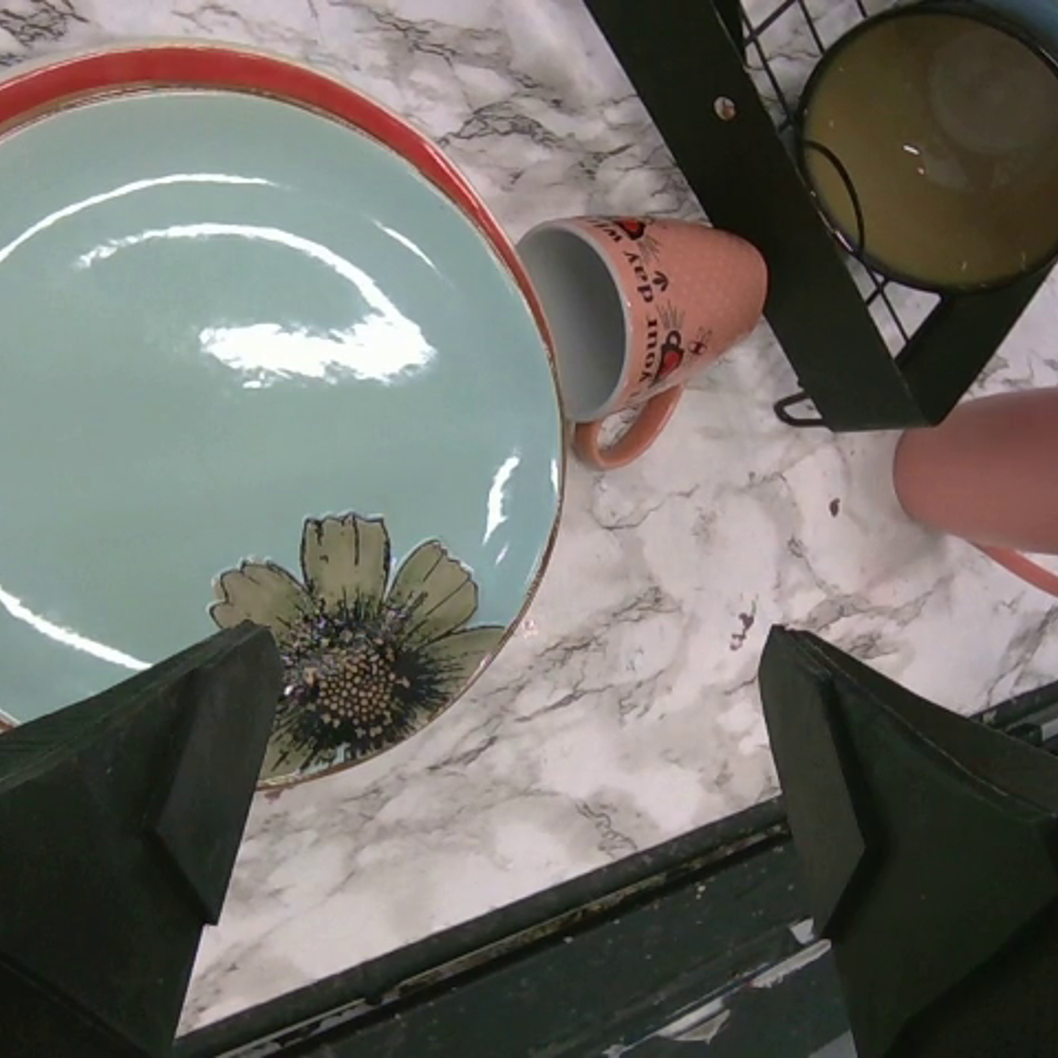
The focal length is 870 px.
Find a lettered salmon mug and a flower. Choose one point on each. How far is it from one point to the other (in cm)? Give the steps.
Lettered salmon mug: at (644, 296), depth ≈ 28.0 cm
Flower: at (380, 662), depth ≈ 28.0 cm
Gap across the image ≈ 14.6 cm
Depth gap = 28.0 - 28.0 = 0.0 cm
Distance = √(gap across the image² + depth gap²) = √(14.6² + 0.0²) = 14.6 cm
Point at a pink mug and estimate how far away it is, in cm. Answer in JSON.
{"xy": [1050, 472], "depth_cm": 38.2}
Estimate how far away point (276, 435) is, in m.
0.264
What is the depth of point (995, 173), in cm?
36.5
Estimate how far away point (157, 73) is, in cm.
23.2
